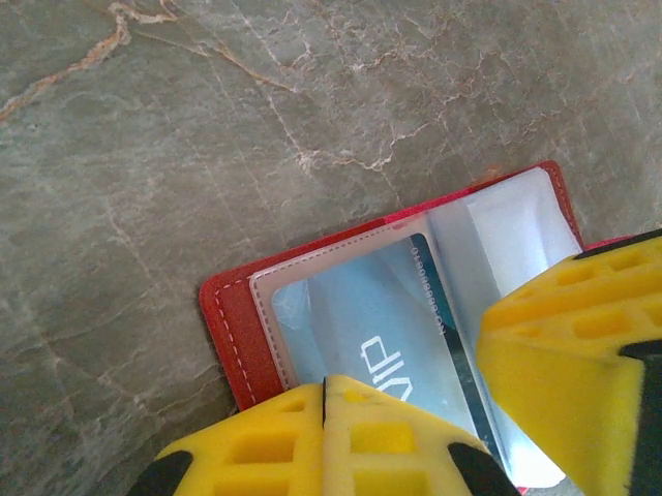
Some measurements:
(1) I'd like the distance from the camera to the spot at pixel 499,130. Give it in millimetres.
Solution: 165 mm
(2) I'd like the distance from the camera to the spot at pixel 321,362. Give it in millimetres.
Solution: 100 mm
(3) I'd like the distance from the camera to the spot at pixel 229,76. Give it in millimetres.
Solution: 103 mm
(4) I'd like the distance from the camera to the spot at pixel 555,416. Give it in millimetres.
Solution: 86 mm
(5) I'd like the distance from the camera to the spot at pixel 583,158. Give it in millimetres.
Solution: 202 mm
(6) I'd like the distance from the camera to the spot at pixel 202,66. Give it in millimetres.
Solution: 100 mm
